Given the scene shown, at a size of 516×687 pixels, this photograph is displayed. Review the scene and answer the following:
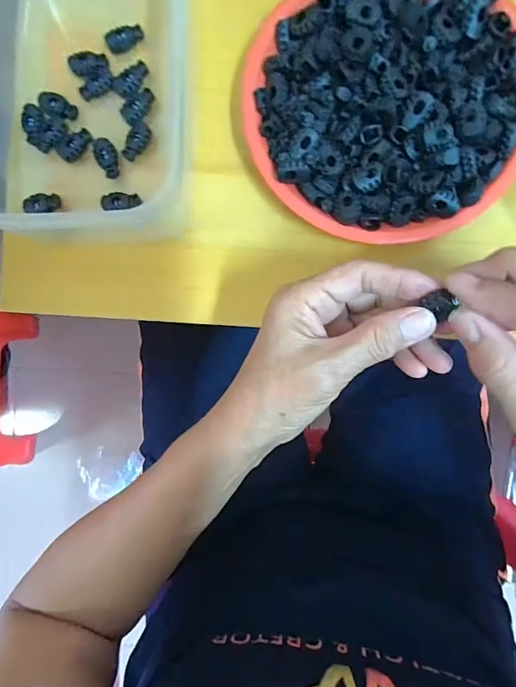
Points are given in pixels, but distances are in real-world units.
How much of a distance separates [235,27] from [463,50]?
6.65 inches

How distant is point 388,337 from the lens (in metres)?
0.20

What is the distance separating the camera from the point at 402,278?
19.7 centimetres

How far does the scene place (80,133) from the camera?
0.29 meters

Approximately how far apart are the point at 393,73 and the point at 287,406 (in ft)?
0.75

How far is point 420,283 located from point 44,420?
37.08 inches

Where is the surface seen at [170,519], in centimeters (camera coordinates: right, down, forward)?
(-5.7, 11.4, 24.6)

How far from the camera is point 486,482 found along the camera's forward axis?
0.41m

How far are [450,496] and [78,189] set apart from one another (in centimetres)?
43.7

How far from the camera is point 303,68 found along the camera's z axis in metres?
0.25

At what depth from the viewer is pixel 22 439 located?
0.82 m

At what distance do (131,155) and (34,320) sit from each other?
0.66 meters

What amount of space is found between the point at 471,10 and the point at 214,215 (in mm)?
213

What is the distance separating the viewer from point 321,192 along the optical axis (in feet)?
0.86

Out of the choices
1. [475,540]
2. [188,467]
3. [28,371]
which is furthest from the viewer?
[28,371]

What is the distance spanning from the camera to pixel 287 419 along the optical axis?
0.20 metres

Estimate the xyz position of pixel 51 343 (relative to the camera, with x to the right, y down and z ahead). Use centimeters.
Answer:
(-45.9, -0.1, 84.3)

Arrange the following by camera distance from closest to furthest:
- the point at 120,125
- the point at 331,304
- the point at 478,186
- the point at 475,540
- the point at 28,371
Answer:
the point at 331,304, the point at 478,186, the point at 120,125, the point at 475,540, the point at 28,371

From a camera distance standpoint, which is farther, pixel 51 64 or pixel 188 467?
pixel 51 64

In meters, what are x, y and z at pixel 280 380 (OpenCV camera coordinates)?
(0.011, 0.019, 0.198)

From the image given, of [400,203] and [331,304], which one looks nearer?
[331,304]

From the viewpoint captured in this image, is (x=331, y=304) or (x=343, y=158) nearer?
(x=331, y=304)

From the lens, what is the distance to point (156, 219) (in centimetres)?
28.9
